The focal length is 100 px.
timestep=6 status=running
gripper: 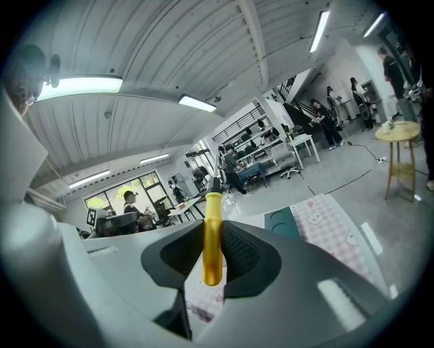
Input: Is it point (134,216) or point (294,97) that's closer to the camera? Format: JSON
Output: {"answer": "point (134,216)"}
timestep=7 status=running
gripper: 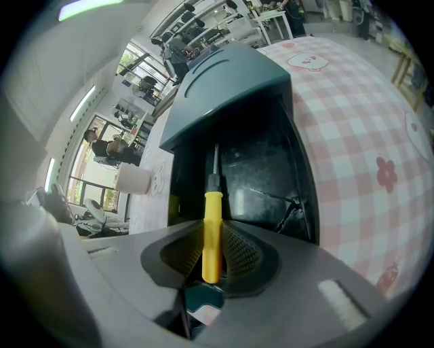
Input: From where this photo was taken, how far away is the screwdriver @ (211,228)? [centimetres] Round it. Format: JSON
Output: {"answer_cm": 10}
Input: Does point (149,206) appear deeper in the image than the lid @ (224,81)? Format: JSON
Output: {"answer": true}
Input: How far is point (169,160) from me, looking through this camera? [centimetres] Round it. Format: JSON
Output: {"answer_cm": 24}
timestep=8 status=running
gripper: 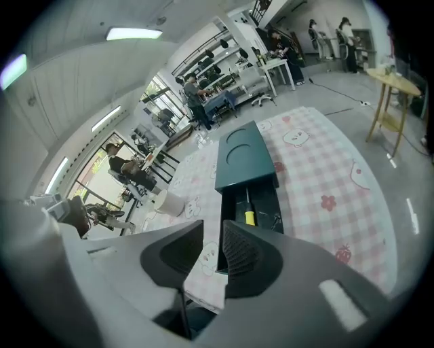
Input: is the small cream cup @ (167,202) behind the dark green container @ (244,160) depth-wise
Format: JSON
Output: {"answer": true}
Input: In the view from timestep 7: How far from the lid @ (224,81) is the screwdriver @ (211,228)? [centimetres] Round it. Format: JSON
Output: {"answer_cm": 15}
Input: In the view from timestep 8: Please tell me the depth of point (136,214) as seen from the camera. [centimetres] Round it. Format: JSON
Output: {"answer_cm": 327}
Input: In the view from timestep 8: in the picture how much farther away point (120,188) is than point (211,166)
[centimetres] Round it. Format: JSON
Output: {"answer_cm": 321}
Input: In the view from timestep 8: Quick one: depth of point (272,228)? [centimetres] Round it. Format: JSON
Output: {"answer_cm": 18}
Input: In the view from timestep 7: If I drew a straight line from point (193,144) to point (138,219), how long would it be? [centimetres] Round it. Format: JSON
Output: {"answer_cm": 33}
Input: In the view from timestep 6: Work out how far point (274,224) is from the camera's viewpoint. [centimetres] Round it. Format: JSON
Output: {"answer_cm": 43}
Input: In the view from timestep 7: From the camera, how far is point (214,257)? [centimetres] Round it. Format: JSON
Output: {"answer_cm": 9}
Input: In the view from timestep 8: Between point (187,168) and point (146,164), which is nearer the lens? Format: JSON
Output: {"answer": "point (187,168)"}
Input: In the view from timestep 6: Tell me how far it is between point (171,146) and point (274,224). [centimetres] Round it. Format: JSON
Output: {"answer_cm": 402}
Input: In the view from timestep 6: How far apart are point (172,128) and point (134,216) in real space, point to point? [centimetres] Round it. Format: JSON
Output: {"answer_cm": 320}
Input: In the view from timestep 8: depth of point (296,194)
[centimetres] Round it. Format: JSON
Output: {"answer_cm": 19}
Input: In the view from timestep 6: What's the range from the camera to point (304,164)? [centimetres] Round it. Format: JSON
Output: {"answer_cm": 237}
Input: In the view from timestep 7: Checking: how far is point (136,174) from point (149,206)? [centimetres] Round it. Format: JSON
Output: {"answer_cm": 10}
